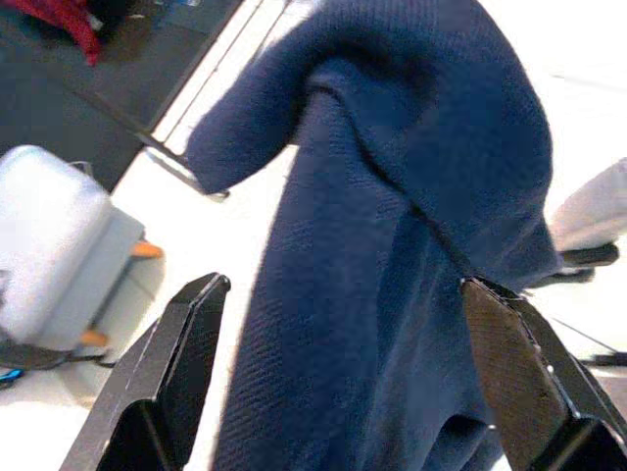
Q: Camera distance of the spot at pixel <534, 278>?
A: 6.7 inches.
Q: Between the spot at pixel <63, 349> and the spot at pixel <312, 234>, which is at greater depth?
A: The spot at pixel <63, 349>.
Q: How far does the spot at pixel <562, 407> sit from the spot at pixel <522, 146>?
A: 2.5 inches.
